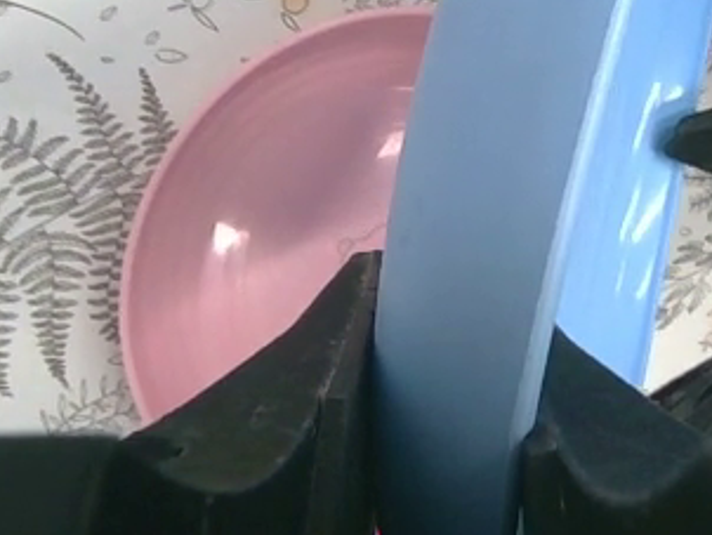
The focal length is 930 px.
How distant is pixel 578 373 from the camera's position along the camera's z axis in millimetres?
94

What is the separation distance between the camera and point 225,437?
0.262ft

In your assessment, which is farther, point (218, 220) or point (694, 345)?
point (694, 345)

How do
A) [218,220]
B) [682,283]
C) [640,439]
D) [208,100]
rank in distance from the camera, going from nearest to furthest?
[640,439], [208,100], [218,220], [682,283]

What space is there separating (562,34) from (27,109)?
0.255 m

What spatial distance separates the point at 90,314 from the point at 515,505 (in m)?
0.277

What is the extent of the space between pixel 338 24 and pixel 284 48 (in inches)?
0.77

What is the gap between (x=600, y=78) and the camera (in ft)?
0.240

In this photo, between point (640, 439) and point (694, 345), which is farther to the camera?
point (694, 345)

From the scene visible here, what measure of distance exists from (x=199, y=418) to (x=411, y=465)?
2.1cm

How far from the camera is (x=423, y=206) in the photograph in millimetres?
87

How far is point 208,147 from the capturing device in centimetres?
31.2

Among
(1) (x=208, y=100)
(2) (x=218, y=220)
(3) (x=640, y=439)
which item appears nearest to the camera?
(3) (x=640, y=439)

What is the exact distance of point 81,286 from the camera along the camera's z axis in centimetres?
32.1

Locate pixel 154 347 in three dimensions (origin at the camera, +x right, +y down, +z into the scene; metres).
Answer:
(-0.065, 0.025, 0.315)

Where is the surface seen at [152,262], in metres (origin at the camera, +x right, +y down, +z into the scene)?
(-0.065, -0.002, 0.307)

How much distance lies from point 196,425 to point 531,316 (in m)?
0.031

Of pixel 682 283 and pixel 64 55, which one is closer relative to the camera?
pixel 64 55

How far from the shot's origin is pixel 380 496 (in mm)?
101

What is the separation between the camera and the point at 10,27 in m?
0.289

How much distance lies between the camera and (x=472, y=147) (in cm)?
8.2

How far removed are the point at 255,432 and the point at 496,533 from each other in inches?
1.02

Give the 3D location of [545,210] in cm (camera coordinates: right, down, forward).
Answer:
(1.6, -0.5, 7.6)
